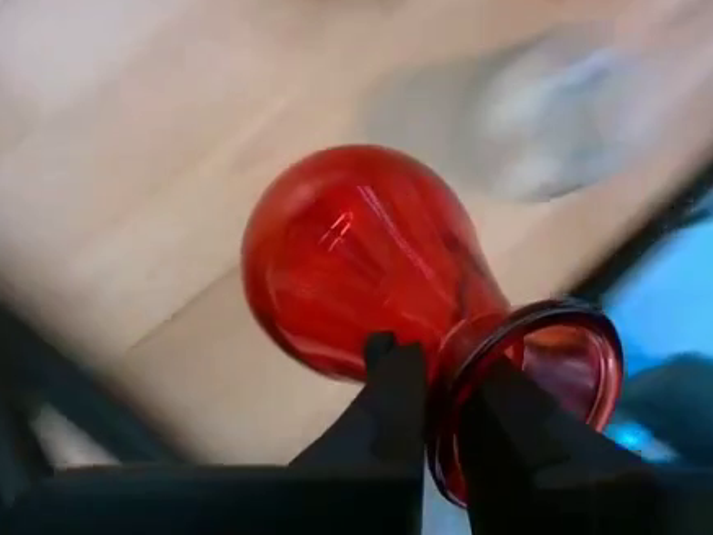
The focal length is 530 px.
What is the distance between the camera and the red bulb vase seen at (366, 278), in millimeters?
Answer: 126mm
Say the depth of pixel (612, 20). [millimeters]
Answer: 286mm
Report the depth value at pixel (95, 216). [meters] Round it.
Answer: 0.23m
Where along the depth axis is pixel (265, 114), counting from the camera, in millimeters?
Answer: 244mm
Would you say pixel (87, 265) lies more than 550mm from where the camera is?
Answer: no
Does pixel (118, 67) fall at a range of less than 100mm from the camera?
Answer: no
